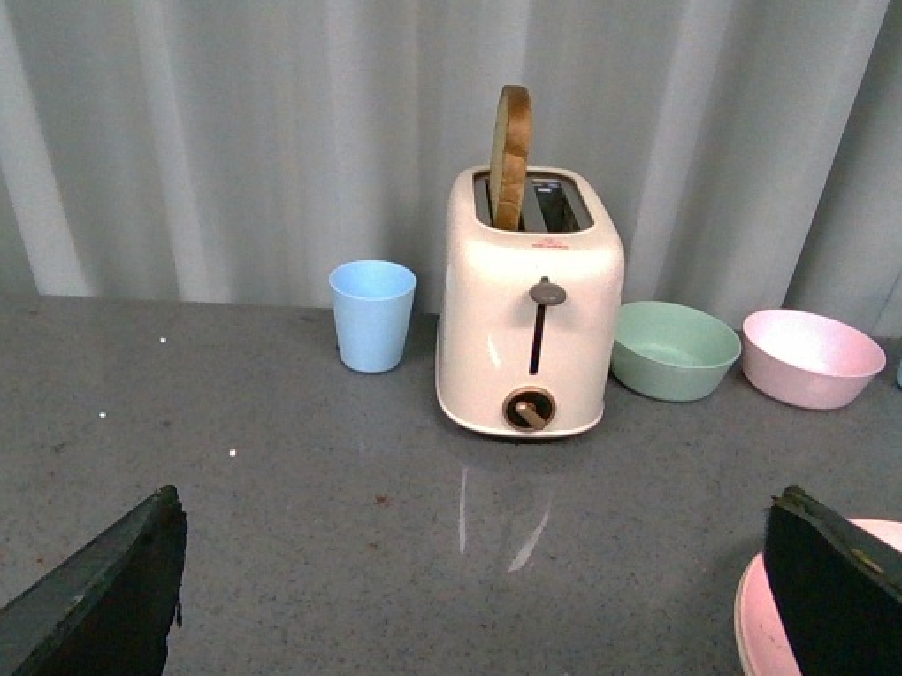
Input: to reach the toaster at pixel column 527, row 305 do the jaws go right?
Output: Yes.
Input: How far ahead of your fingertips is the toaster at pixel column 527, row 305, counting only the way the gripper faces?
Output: 37.0 cm.
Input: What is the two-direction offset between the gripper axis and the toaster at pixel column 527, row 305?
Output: 7.5 cm to the right, then 14.2 cm down.
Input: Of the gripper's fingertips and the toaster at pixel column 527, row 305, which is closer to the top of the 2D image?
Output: The toaster at pixel column 527, row 305.
